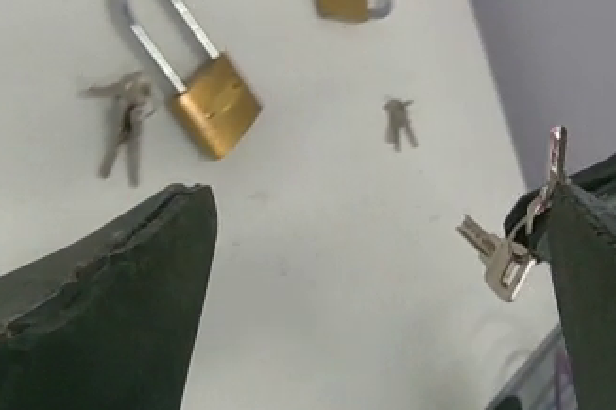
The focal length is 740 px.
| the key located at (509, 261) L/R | right |
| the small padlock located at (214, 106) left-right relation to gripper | left |
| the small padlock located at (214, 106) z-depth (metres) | 0.442 |
